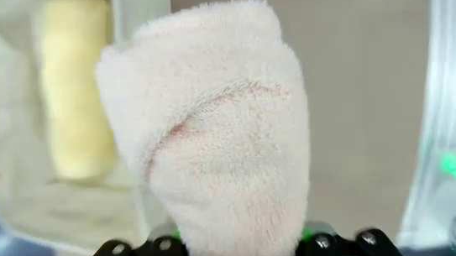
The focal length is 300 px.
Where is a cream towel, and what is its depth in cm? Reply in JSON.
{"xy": [203, 95], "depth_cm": 9.3}
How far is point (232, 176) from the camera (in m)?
0.100
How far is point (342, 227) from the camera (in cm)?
40.3
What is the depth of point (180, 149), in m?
0.097
